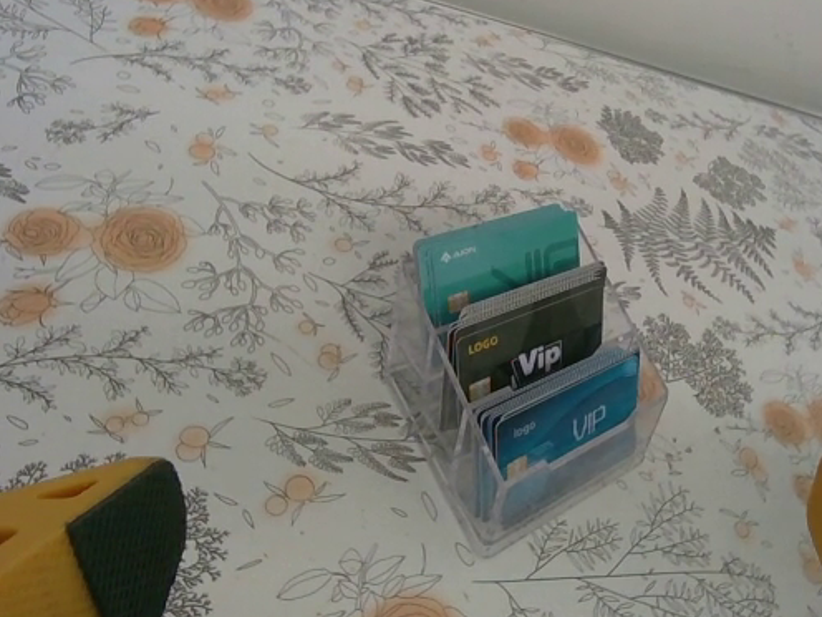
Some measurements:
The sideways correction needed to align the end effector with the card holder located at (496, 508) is 0.003 m to the right.
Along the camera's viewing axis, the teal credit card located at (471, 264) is 0.291 m out.
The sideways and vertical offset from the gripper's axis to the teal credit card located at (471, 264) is 0.008 m to the left and 0.061 m down.
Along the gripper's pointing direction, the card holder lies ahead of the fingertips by 0.122 m.
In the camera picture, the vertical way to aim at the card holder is down.
